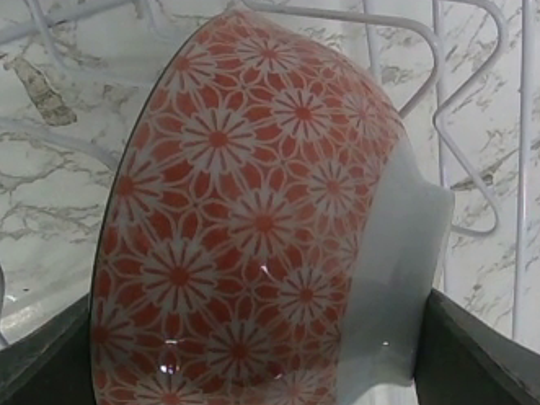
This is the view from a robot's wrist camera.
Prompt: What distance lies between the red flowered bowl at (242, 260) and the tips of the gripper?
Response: 39 millimetres

